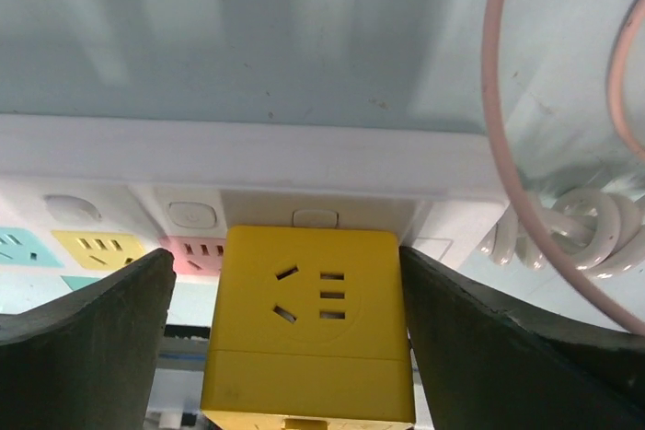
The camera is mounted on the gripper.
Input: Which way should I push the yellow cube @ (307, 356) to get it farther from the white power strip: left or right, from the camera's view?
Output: Right
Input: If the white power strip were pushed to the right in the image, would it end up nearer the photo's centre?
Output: Yes
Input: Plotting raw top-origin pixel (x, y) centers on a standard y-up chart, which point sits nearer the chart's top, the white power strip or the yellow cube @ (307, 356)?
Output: The yellow cube
